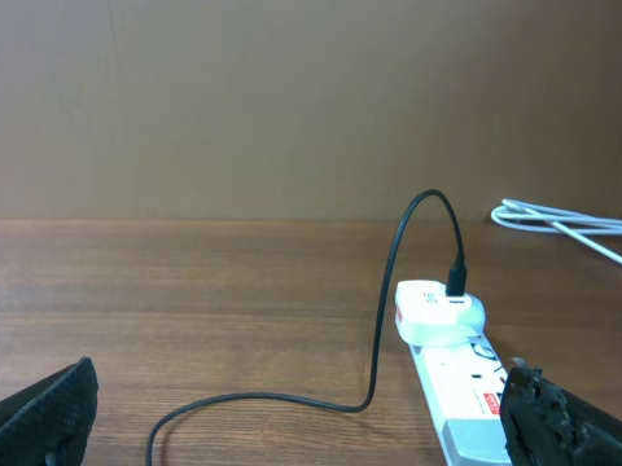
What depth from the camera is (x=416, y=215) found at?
0.657 meters

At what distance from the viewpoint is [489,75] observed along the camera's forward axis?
569mm

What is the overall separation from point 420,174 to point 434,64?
0.153 m

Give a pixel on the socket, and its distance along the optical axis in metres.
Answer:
(459, 376), 0.322 metres

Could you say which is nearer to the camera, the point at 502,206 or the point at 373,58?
the point at 373,58

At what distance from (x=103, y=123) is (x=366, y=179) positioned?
0.380m

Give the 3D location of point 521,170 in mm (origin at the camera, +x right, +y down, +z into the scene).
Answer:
(313, -94, 631)

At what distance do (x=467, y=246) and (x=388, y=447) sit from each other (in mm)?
352

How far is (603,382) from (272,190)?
0.447m

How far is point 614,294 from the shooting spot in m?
0.481

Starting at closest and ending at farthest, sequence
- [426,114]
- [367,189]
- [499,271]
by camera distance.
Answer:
1. [499,271]
2. [426,114]
3. [367,189]

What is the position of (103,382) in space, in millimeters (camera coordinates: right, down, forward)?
(-171, 123, 339)

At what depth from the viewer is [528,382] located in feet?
0.284

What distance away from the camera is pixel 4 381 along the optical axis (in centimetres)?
33.5

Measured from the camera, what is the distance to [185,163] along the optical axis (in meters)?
0.601

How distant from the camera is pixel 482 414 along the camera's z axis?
0.290 meters

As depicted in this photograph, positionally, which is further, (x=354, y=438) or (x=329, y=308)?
(x=329, y=308)

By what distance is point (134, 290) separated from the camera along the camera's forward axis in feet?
1.515
